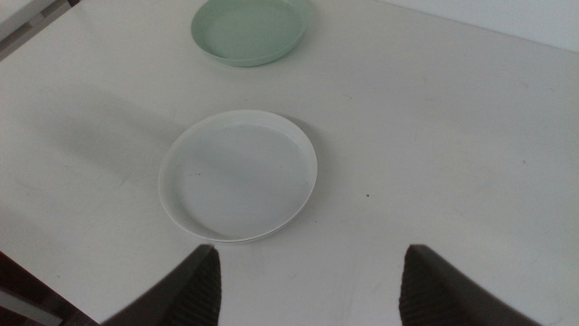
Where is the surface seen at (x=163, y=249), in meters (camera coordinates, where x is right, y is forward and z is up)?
(-0.132, 0.450, -0.093)

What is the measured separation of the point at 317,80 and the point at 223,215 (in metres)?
0.238

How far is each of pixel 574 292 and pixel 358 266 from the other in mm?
198

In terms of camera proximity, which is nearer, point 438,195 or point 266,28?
point 438,195

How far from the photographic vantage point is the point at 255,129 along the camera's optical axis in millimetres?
531

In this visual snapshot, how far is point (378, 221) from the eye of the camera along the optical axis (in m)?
0.442

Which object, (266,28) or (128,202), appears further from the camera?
(266,28)

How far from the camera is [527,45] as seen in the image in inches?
22.35

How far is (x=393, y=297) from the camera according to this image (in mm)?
395

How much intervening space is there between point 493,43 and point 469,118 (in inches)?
5.77

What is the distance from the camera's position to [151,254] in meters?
0.448

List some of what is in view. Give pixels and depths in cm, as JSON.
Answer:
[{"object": "white bowl", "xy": [239, 174], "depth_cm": 49.2}, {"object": "green bowl", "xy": [251, 29], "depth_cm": 64.5}]

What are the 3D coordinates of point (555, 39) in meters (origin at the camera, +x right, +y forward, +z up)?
(0.373, 0.560, 0.172)

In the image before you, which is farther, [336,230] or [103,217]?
[103,217]

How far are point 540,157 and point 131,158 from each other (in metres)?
0.492

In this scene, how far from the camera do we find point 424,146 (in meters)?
0.491

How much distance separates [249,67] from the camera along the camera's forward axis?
1.978 ft

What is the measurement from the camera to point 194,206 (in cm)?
47.1
